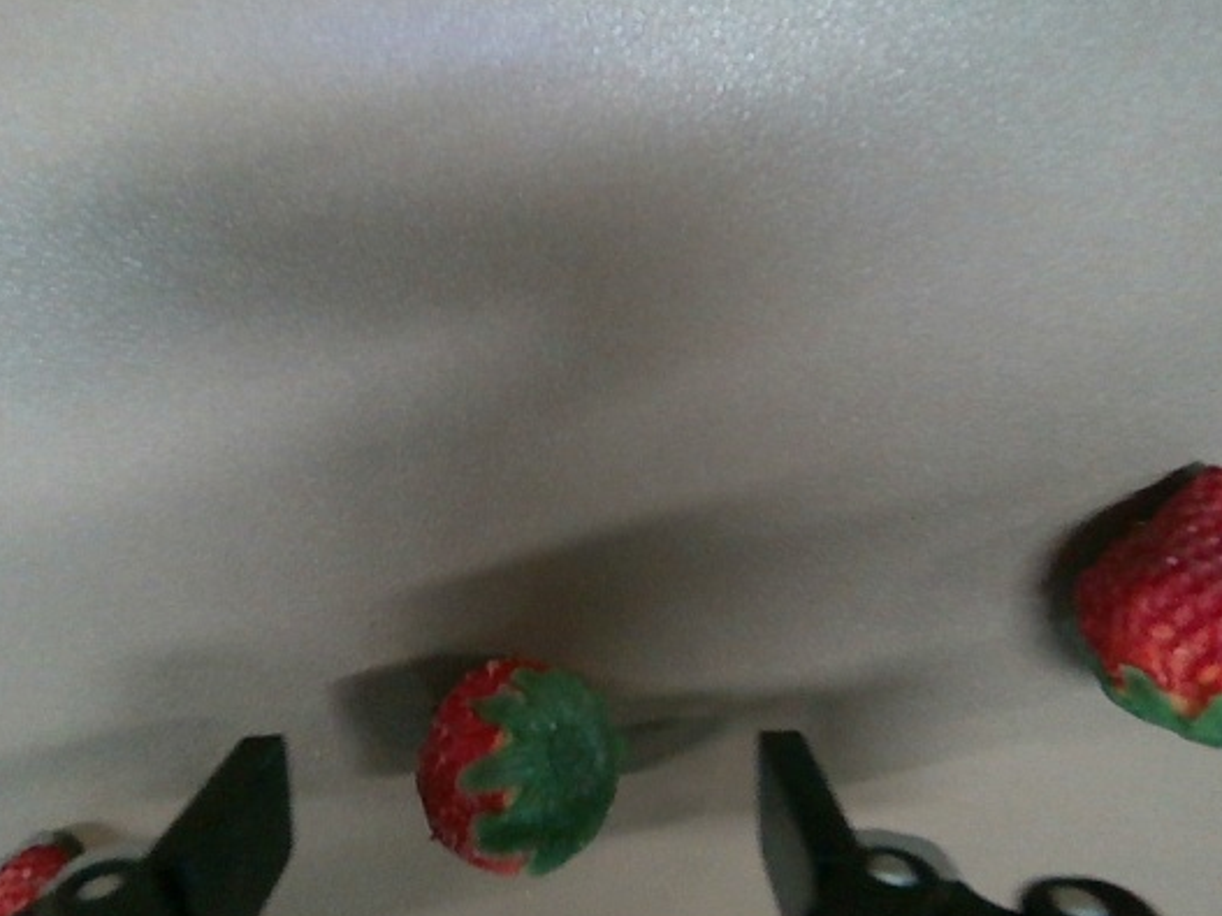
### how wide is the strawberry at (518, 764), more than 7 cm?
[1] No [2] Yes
1

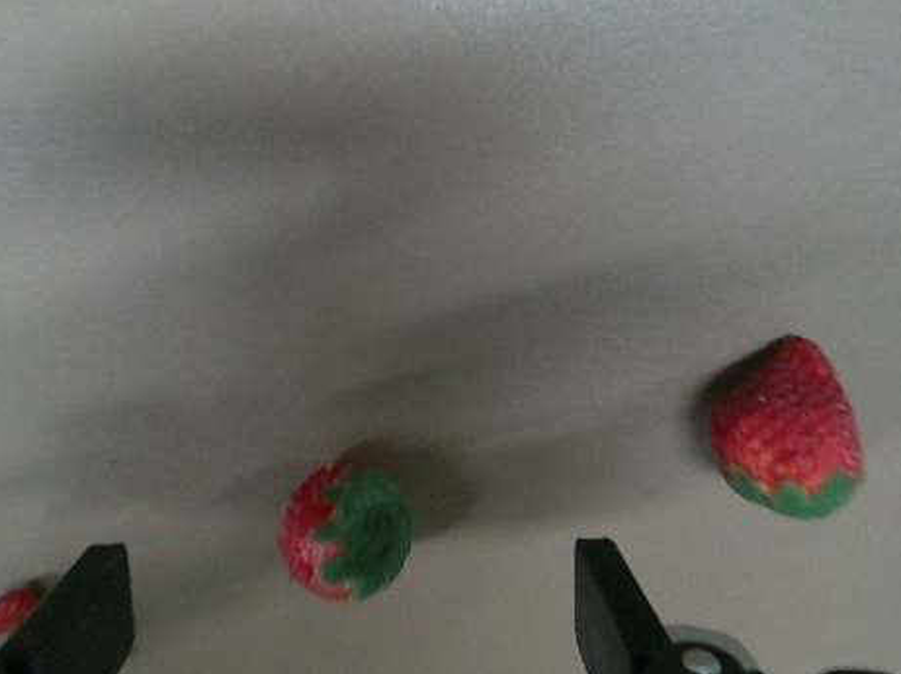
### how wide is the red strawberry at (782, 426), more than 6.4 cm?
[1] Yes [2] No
2

